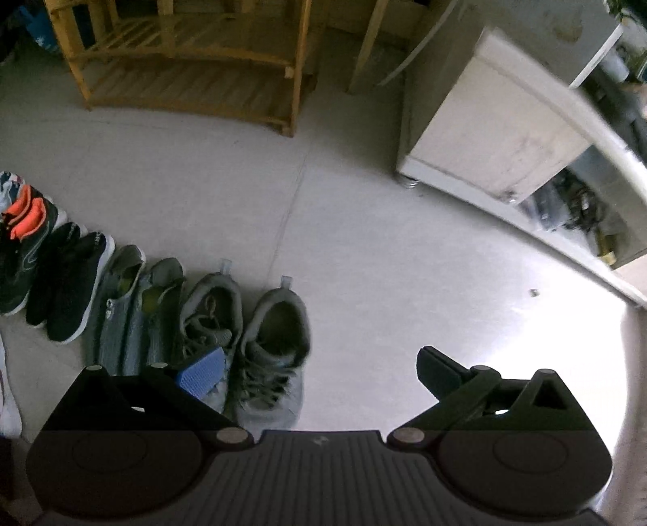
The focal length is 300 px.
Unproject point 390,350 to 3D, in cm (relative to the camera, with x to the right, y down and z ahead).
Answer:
(13.2, 13.9, 55.2)

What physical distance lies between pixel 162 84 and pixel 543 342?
1270 mm

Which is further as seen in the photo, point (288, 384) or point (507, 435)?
point (288, 384)

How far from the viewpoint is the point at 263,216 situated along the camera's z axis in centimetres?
59.8

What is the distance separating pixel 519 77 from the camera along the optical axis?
0.34m

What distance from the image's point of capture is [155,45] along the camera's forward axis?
45.9 cm

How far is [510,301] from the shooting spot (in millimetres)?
636

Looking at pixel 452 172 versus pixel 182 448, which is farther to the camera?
pixel 452 172

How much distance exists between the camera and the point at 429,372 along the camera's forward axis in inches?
4.29

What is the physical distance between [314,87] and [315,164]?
289 millimetres

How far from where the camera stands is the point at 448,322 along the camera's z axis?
590 millimetres

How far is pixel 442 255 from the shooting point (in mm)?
639

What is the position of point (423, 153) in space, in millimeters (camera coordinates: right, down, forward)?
(222, -266, 588)

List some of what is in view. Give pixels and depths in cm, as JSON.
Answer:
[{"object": "pale cabinet", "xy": [493, 121], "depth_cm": 44.8}]

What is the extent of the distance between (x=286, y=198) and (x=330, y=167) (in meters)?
0.14

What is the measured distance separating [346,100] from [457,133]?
389mm

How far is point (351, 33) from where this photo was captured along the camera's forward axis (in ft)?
3.06

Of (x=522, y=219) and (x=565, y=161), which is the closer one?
(x=565, y=161)
